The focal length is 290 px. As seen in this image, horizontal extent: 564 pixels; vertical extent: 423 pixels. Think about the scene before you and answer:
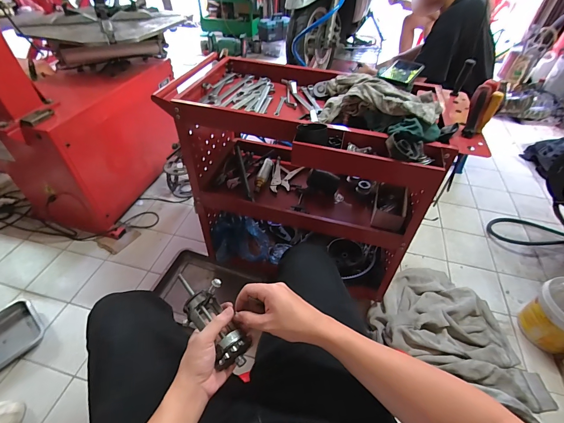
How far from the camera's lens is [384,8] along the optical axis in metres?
1.92

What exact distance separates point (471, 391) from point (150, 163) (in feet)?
5.06

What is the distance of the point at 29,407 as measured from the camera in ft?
2.65

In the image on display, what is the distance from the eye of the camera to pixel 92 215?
1210 mm

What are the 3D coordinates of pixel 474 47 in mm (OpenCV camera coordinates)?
(719, -613, 1094)

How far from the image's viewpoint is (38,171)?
1.11 metres

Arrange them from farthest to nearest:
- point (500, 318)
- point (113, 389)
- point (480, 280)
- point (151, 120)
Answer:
point (151, 120), point (480, 280), point (500, 318), point (113, 389)

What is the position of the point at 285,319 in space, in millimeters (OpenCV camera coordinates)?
(4, 143, 387)

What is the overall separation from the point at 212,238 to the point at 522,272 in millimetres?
1209

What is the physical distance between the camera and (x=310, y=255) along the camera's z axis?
2.085ft

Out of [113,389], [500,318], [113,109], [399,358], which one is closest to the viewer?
[399,358]

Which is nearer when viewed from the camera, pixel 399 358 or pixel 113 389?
pixel 399 358

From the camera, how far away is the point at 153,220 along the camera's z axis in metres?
1.33

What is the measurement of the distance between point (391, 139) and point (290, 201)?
440mm

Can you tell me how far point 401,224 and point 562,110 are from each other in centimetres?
162.0

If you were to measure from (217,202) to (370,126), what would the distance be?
496mm

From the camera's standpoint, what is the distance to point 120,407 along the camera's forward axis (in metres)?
0.42

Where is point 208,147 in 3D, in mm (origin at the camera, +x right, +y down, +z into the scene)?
(-236, -207, 947)

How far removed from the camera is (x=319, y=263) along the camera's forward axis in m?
0.62

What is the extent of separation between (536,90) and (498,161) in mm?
489

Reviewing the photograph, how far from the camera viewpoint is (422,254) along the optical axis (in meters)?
1.23

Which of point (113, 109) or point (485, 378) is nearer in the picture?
point (485, 378)

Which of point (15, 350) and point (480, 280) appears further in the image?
point (480, 280)
